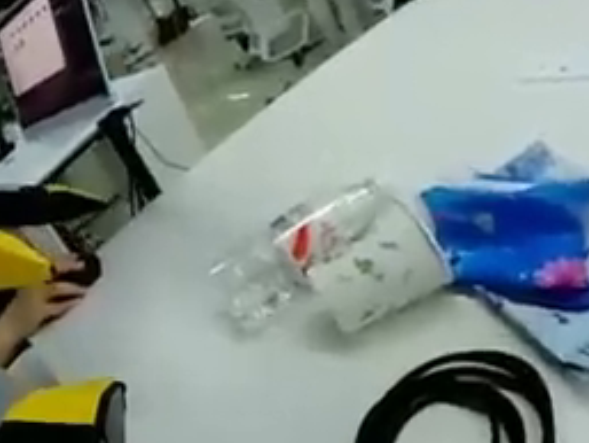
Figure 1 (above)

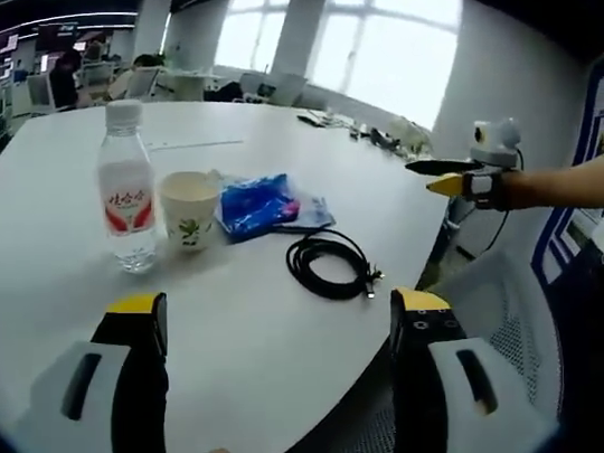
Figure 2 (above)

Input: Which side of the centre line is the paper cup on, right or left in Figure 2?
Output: Left
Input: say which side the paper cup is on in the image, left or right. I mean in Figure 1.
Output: Right
